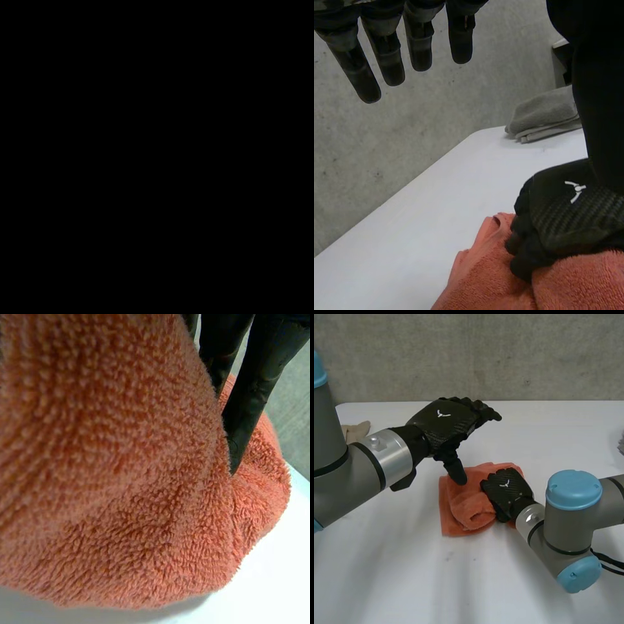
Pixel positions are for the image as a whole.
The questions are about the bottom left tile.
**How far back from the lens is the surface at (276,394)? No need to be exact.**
60 centimetres

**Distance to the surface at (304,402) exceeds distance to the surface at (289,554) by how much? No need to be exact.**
35 centimetres

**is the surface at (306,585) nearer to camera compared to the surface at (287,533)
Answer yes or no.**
Yes

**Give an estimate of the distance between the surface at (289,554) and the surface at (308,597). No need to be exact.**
4 centimetres

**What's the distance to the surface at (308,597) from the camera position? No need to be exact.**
19 centimetres

